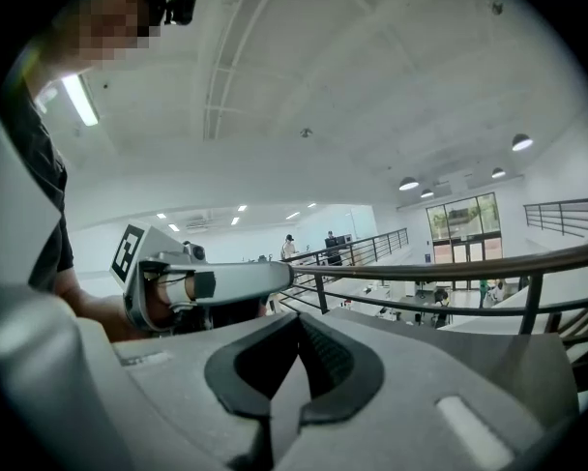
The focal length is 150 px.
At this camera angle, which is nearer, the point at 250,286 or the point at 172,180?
the point at 250,286

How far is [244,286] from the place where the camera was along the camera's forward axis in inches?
4.20

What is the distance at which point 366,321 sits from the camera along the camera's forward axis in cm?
68.4

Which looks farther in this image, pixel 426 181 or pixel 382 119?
pixel 426 181

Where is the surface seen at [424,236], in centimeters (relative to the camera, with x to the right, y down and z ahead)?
(612.7, 0.7, 546.5)

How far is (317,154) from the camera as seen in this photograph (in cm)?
332.8

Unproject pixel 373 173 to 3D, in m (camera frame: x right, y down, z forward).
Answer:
(2.867, -2.267, 4.652)

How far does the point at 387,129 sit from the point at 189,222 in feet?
24.394

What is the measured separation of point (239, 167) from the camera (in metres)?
2.457

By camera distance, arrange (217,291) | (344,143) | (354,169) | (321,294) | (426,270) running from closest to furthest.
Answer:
1. (217,291)
2. (426,270)
3. (321,294)
4. (344,143)
5. (354,169)

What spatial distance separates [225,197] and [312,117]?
231.8 centimetres

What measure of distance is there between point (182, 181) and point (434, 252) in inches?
357.03

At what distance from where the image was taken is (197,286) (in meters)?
0.098

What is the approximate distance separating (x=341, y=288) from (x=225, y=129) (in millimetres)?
4121

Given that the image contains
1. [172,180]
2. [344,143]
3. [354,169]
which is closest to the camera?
[172,180]

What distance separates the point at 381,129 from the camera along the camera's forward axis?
2.769 metres

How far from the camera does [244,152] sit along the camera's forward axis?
2490 millimetres

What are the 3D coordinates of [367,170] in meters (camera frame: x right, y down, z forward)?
(2.526, -2.253, 4.455)

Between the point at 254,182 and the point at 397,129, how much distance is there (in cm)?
369.4

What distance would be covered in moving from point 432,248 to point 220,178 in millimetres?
8408

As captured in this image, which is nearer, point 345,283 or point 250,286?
point 250,286

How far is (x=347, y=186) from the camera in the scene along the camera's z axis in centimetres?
387.3

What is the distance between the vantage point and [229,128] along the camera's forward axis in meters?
2.289
